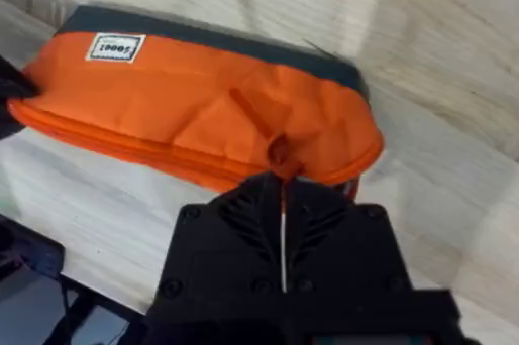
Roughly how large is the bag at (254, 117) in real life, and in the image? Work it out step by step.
Physical size ≈ 22.7 cm
Edges: (25, 69), (382, 145)
Apparent size = sqrt((382 - 25)^2 + (145 - 69)^2) = 365 px
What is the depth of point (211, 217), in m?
0.143
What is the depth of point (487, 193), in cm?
27.7
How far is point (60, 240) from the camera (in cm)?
45.3
